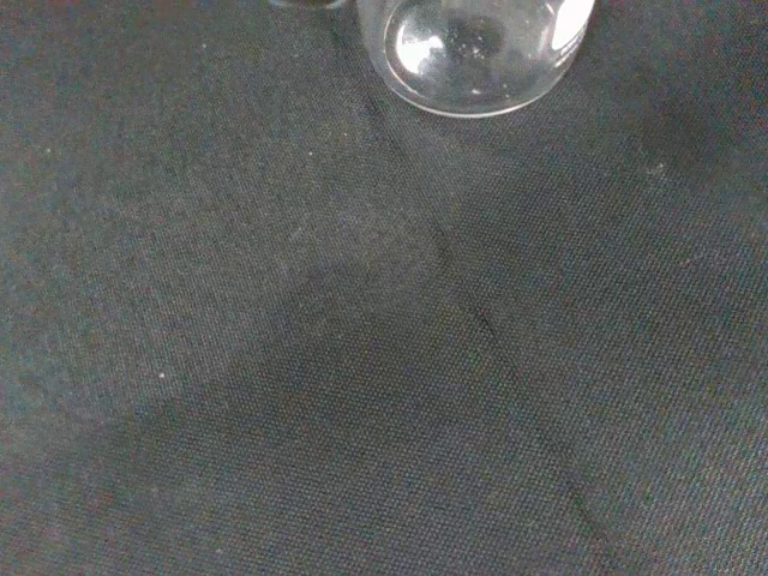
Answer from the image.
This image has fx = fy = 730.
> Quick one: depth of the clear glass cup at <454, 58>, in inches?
It's roughly 6.4 inches from the lens.
